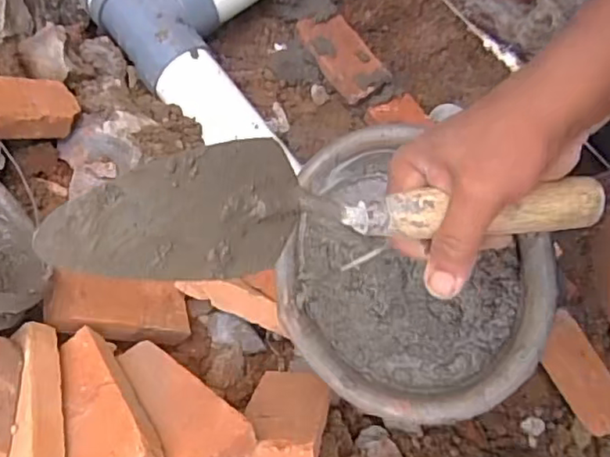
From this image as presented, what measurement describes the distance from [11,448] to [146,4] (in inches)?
29.82

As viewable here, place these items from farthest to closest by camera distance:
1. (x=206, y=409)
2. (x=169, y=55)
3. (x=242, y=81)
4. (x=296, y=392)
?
(x=242, y=81) > (x=169, y=55) > (x=296, y=392) > (x=206, y=409)

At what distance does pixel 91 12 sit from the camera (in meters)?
1.068

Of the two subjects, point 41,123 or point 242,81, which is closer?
point 41,123

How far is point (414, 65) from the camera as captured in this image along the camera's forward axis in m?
1.376

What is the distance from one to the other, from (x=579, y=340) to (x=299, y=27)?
748 millimetres

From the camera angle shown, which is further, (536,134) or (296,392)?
(296,392)

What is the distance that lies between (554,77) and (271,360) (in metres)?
0.629

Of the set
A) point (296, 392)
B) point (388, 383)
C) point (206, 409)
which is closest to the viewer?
point (388, 383)

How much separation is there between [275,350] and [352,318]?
12.77 inches

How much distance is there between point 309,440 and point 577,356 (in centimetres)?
57.4

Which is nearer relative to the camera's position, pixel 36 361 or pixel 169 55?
pixel 36 361

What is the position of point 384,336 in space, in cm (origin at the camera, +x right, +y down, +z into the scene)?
(7.1, 10.1, 55.9)

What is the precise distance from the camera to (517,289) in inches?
21.40

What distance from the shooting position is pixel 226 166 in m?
0.319

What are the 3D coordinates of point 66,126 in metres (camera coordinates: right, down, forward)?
(-0.341, -0.144, 0.836)

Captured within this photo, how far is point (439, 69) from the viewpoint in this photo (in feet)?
4.530

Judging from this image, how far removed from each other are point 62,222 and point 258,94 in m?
0.892

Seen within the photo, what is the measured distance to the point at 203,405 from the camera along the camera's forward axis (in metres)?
0.633

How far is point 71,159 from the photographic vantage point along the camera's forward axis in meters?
0.865

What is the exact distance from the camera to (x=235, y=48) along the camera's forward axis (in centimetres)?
117.9

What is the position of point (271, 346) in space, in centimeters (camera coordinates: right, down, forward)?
(-5.1, 17.3, 86.5)

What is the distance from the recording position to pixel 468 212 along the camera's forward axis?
1.026ft
